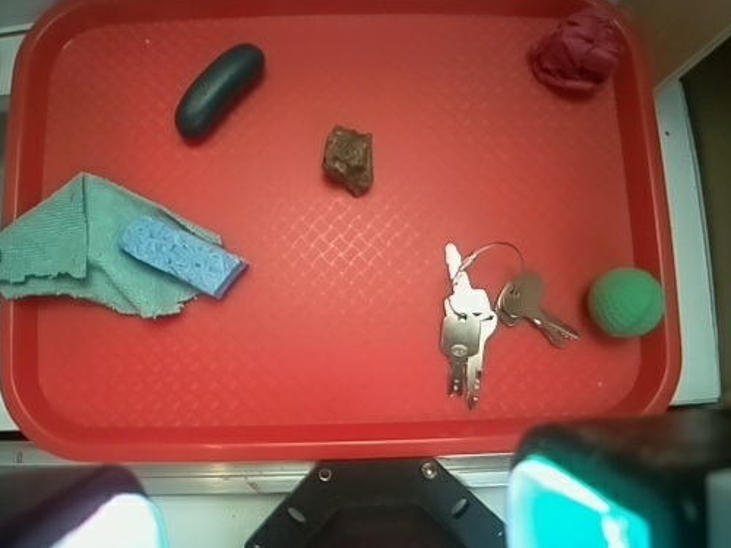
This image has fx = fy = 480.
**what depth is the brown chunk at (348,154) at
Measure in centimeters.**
about 28.1 centimeters

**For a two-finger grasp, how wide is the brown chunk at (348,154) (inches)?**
about 1.1 inches

